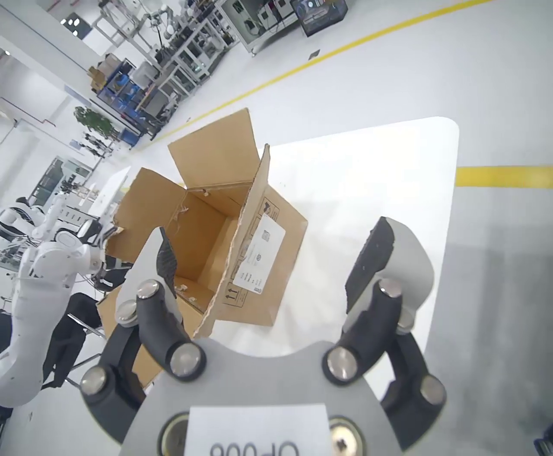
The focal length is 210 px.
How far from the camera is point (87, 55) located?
449.3 centimetres

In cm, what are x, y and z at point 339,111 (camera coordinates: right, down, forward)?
(52.8, -81.1, 146.0)

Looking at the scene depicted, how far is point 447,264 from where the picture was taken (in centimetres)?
74.1

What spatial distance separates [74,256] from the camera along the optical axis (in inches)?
18.73

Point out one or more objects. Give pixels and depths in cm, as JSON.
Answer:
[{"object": "box", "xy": [207, 224], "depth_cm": 60.6}]

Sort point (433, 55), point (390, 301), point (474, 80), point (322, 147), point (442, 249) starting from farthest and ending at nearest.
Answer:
point (433, 55), point (474, 80), point (322, 147), point (442, 249), point (390, 301)

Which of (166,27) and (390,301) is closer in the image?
(390,301)

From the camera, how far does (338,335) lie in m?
0.33

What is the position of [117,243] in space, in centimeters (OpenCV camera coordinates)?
(-34.2, 4.7, 46.9)

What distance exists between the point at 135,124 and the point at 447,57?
6.00 meters

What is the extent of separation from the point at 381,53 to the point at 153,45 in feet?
17.97

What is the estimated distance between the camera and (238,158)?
35.4cm

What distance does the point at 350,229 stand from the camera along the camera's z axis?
396mm

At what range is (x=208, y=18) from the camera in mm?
4009

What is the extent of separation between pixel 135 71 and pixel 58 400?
19.351 feet

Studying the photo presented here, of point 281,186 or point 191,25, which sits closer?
point 281,186

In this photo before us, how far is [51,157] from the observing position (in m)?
5.06

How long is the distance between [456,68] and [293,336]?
1622 millimetres
